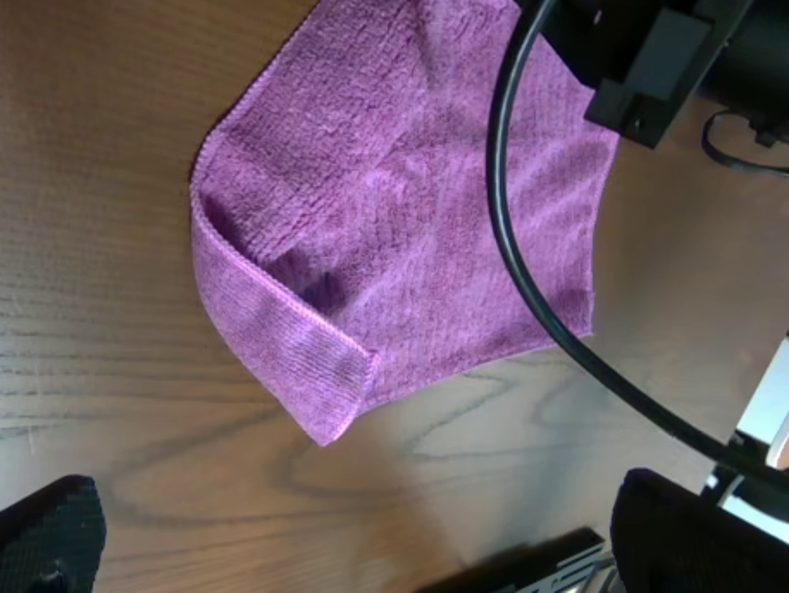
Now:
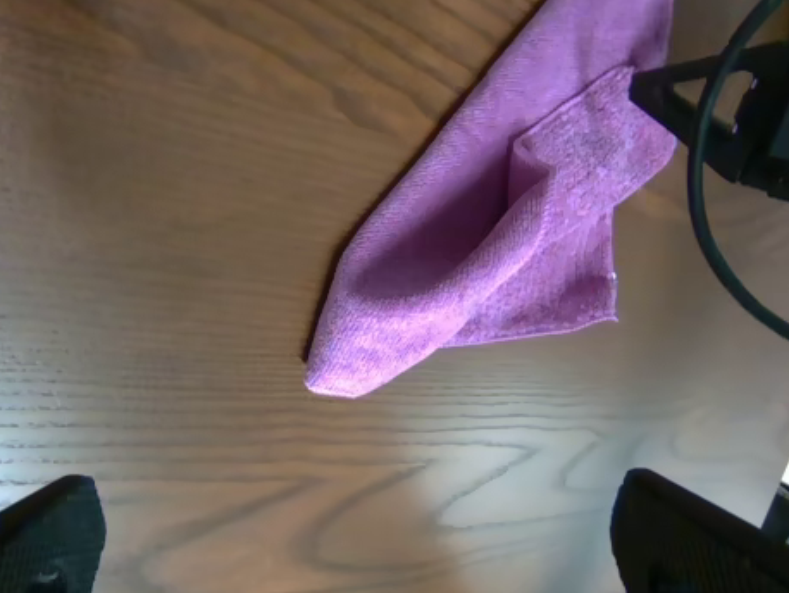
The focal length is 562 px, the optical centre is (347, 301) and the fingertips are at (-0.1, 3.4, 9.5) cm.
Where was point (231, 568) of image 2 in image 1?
[206, 489]
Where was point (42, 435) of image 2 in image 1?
[2, 343]
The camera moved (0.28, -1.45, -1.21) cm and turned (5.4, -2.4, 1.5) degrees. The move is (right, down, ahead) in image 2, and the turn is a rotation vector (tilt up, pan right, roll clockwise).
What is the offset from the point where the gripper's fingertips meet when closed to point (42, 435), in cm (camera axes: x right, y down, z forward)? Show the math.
In image 1: (2, 343)
Lens distortion: small
Without the rotation = (2, 343) rotated by (-5.4, 2.4, -1.5) degrees = (32, 404)
Shift in y = 404 - 435 = -31 px
Pixels from centre = 404 - 301 = 103 px
Depth = (focal length × move down - pixels from centre × move ahead) / shift = (562 × (-1.45) - 103 × (-1.21)) / (-31) = (-814.9 - (-124.63)) / (-31) = -690.27 / (-31) = 22.3 cm
Right of the camera = (x - centre x) × depth / focal length = (42 - 347) × 22.3 / 562 = -12.1 cm
Down from the camera = (y - centre y) × depth / focal length = (435 - 301) × 22.3 / 562 = 5.3 cm
Offset = (right, down, depth) - fingertips = (-12.1, 5.3, 22.3) - (-0.1, 3.4, 9.5) = (-12.0, 1.9, 12.8) cm
Is that point where the fingertips would close? no
